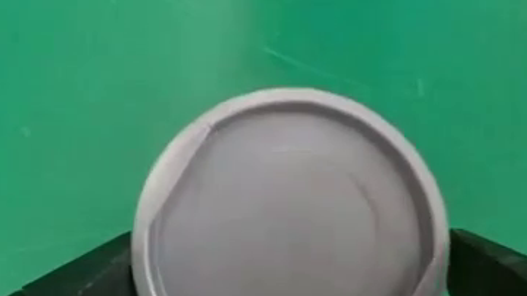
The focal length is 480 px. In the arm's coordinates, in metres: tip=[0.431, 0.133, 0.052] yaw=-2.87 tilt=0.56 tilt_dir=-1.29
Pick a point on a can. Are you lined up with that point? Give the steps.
Can: pixel (291, 244)
Going straight down, the gripper lands at: (308, 260)
Error right in the picture: about -0.004 m
Error up in the picture: about 0.003 m
Picture right, in the arm's axes = (cos(yaw), sin(yaw)) = (cos(-2.87), sin(-2.87)) = (-0.963, -0.268)
Picture up, in the arm's axes = (-sin(yaw), cos(yaw)) = (0.268, -0.963)
Move = error right * picture right + error up * picture up = -0.004 * (-0.963, -0.268) + 0.003 * (0.268, -0.963) = (0.005, -0.002) m
New position = tip + move = (0.431, 0.133) + (0.005, -0.002) = (0.436, 0.131) m
Distance to move = sqrt(0.005^2 + (-0.002)^2) = 0.005 m
Lined up (within 0.02 m)? 0.005 < 0.02, so yes
